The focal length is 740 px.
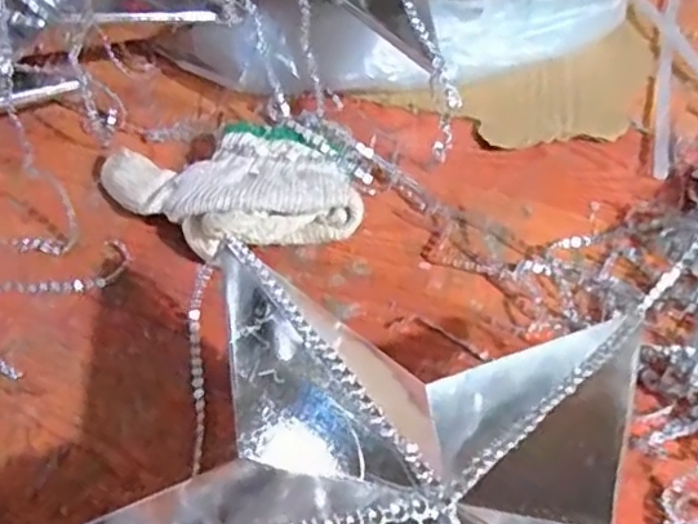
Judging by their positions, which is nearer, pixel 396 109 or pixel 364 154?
pixel 364 154

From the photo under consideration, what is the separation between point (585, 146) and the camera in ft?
1.51

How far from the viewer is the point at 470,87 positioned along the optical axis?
0.48 metres

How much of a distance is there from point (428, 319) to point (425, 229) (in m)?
0.06

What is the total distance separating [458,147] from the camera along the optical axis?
1.457 feet

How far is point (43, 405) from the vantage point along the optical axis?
1.013 ft

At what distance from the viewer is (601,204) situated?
430mm

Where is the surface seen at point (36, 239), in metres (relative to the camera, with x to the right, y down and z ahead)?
(-0.160, -0.012, 0.364)

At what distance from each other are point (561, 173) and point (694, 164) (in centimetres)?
8.1

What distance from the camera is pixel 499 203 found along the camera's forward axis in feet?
1.39

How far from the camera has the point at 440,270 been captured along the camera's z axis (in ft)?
1.27

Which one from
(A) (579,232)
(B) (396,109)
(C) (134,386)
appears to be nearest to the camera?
(C) (134,386)

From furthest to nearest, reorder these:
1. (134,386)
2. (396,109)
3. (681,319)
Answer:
(396,109) > (681,319) > (134,386)

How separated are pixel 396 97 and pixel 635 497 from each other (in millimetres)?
264

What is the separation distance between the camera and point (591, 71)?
512 millimetres

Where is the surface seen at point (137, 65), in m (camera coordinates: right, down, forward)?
(-0.139, -0.129, 0.468)

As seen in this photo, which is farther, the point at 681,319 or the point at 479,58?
the point at 479,58

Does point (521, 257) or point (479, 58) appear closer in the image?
point (521, 257)

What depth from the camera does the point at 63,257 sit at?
1.184 feet

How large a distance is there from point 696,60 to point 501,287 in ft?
0.87

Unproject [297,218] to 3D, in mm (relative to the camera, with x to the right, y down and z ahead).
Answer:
(-27, -22, 370)

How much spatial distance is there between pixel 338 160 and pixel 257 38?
91 millimetres

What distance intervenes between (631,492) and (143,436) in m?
0.20
